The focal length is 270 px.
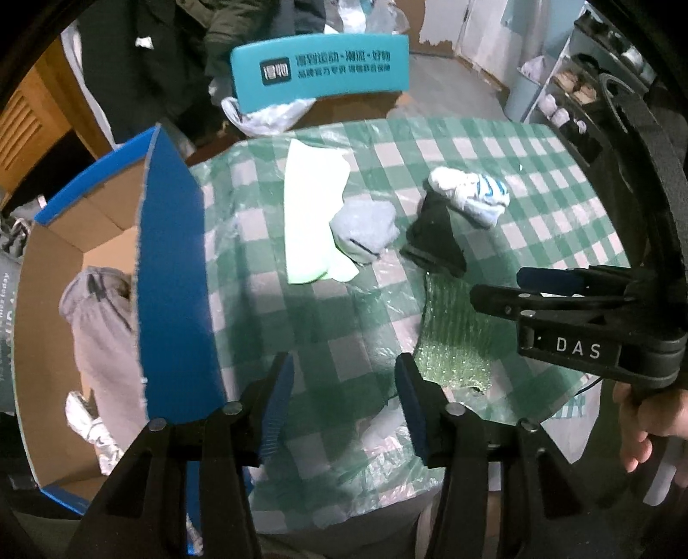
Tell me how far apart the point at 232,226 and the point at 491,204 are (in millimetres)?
271

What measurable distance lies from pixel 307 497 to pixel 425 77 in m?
1.591

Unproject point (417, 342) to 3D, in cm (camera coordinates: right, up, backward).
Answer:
(6.6, -4.6, -22.2)

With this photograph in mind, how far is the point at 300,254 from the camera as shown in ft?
0.736

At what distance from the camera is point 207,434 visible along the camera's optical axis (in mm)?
61

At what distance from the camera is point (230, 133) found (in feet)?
1.945

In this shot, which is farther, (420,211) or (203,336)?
(420,211)

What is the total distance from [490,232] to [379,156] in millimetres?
159

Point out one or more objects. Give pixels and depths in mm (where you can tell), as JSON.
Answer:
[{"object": "green checked table", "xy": [559, 181]}, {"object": "pale green cloth", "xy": [310, 201], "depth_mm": 245}, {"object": "blue cardboard box", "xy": [171, 257], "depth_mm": 158}, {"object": "plastic bag", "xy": [267, 115], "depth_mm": 382}, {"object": "grey garment", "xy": [99, 326]}, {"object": "black sock", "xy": [434, 237], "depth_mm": 220}]

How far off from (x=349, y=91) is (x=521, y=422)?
0.544m

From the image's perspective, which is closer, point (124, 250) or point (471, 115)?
point (124, 250)

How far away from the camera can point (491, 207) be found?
0.245 meters

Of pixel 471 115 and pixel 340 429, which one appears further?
pixel 471 115

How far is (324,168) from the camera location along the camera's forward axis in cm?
26.4

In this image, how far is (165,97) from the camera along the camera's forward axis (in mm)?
324

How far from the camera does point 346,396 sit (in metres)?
0.197

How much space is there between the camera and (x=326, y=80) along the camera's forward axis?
37.0 cm

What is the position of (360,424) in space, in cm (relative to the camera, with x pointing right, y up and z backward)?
(1.4, -10.6, -18.8)
